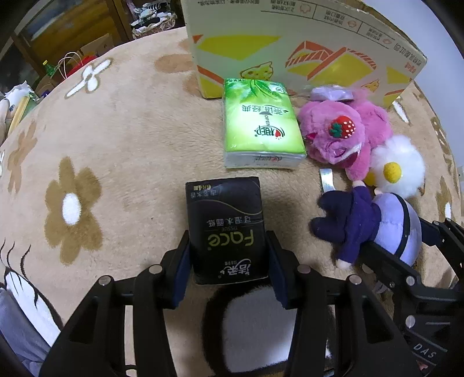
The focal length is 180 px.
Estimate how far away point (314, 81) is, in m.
0.13
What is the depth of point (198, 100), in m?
0.15
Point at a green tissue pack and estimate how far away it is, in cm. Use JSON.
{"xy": [261, 127], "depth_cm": 10.6}
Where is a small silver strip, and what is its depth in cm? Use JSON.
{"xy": [326, 179], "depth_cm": 12.8}
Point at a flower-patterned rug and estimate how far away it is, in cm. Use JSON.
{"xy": [101, 145], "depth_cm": 14.0}
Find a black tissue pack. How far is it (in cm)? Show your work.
Pixel: (226, 226)
Edges: (188, 234), (264, 227)
Apparent size = √((264 - 188)² + (234 - 227)²) = 76 px
Real size ≈ 4.4 cm
Distance = focal length · real size / apparent size = 180 · 4.4 / 76 = 10.4 cm
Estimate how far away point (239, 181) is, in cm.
10.5
